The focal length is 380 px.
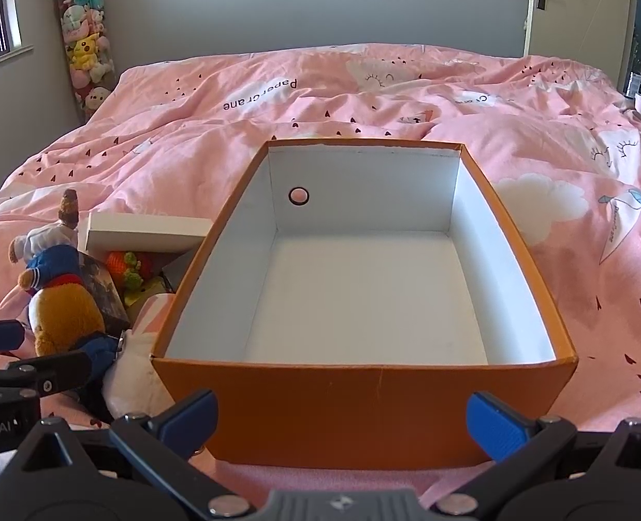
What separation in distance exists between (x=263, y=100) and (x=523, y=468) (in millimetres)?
835

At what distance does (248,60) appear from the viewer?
87.5cm

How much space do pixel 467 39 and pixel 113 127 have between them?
1.835 metres

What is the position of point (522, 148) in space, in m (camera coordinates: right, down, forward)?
(0.267, -0.157, 0.460)

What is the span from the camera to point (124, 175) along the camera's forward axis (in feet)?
1.800

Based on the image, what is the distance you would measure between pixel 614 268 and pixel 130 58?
2.347 metres

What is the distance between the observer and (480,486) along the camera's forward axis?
0.056 meters

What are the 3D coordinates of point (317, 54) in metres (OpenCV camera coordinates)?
(-0.015, -0.519, 0.881)

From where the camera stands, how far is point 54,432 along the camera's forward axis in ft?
0.221

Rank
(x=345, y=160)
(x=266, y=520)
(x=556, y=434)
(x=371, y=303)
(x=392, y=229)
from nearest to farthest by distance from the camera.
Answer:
(x=266, y=520), (x=556, y=434), (x=371, y=303), (x=345, y=160), (x=392, y=229)

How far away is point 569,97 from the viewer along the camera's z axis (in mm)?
830

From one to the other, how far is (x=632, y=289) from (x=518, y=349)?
196 mm

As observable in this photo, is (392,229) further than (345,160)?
Yes

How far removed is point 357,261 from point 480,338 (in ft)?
0.505

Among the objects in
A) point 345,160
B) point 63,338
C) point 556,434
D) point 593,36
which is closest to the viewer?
point 556,434

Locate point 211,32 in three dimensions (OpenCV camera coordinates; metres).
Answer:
(-0.595, -1.237, 1.781)

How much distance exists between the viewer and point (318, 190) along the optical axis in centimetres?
42.7

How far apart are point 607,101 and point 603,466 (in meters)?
1.194

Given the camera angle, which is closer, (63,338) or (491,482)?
(491,482)

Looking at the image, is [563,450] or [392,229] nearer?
[563,450]

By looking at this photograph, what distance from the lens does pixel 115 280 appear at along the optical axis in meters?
0.365

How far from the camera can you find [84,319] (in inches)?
9.35

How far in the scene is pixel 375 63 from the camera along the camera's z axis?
951mm
